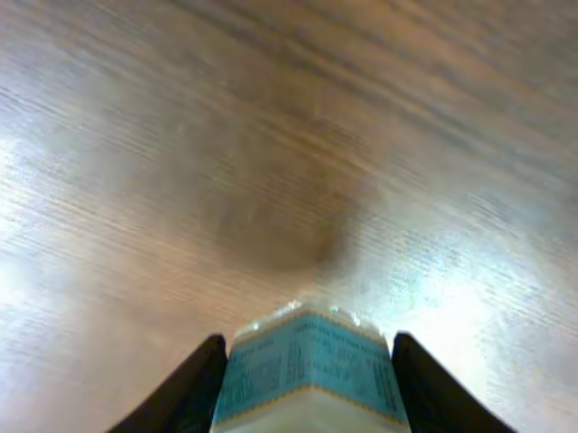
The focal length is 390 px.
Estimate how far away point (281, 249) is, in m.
0.118
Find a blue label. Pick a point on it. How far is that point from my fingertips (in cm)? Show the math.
Where the fingertips would meet: at (310, 356), depth ≈ 9.5 cm
Blue label: at (308, 354), depth ≈ 7.5 cm
Ahead = object depth - fingertip depth = 7.5 - 9.5 = -2.0 cm
Right of the fingertips ≈ 0.0 cm
Down from the fingertips ≈ -0.7 cm
Straight-line distance = √(ahead² + right² + down²) = √((-2.0)² + 0.0² + (-0.7)²) = 2.1 cm
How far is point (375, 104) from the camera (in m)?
0.095
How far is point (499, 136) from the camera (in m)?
0.099
